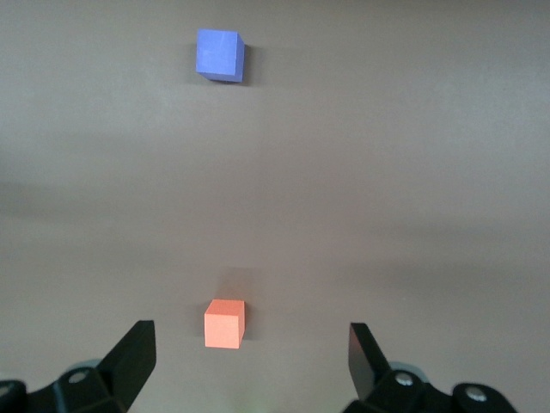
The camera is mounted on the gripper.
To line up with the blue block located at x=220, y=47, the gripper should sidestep left.
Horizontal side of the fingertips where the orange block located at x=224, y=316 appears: left
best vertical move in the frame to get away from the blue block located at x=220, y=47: down
